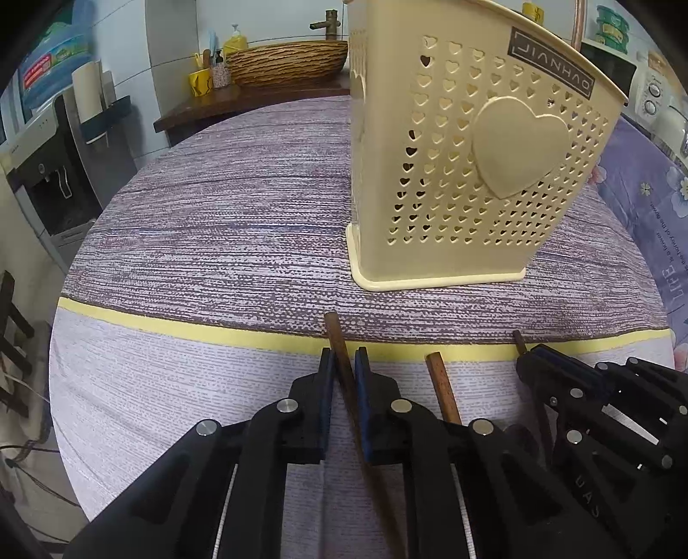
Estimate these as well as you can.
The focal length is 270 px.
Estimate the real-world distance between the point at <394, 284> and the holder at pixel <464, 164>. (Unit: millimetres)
82
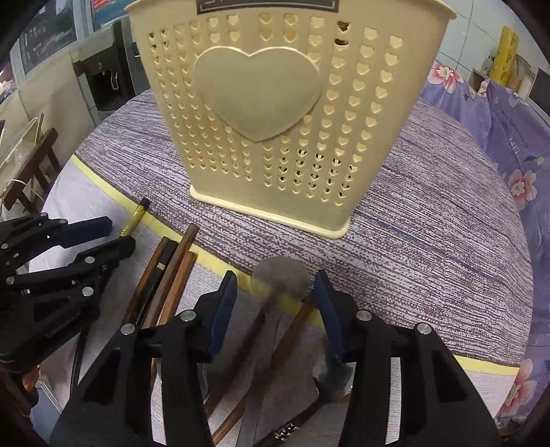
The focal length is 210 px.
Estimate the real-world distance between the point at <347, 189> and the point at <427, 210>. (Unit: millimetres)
125
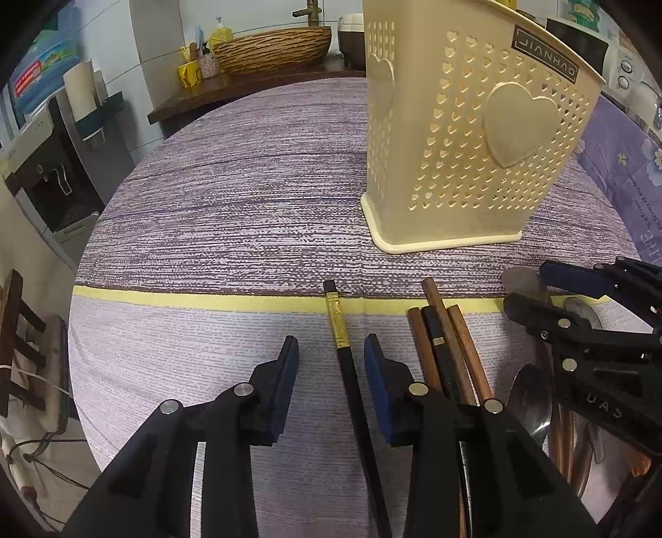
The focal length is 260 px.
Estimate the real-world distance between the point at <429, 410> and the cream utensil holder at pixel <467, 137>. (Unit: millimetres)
112
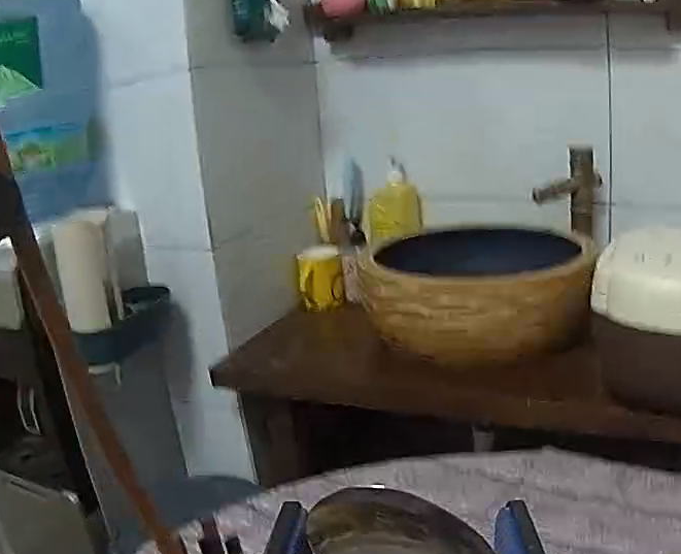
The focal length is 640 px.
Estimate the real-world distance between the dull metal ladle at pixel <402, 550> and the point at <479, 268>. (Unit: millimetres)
1013
